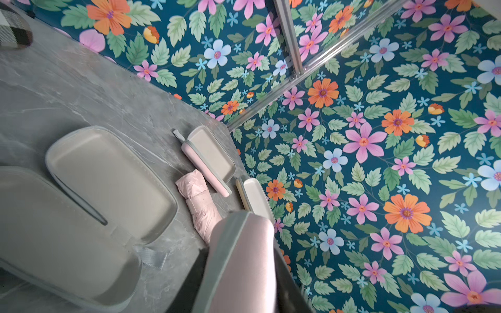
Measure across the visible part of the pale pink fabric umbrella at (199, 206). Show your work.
Actual size ≈ 5.1 cm
Edge pixels: (190, 211), (213, 201)
Size in the image = √((213 − 190)² + (211 − 201)²) = 25 px
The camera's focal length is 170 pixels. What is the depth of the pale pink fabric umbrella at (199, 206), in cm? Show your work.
Depth = focal length × actual size ÷ size in the image = 170 × 5.1 ÷ 25 = 34.7 cm
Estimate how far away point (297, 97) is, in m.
0.799
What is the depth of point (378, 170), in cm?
64.1
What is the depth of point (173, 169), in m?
0.407
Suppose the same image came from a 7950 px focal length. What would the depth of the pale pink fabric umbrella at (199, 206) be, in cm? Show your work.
Depth = focal length × actual size ÷ size in the image = 7950 × 5.1 ÷ 25 = 1621.8 cm
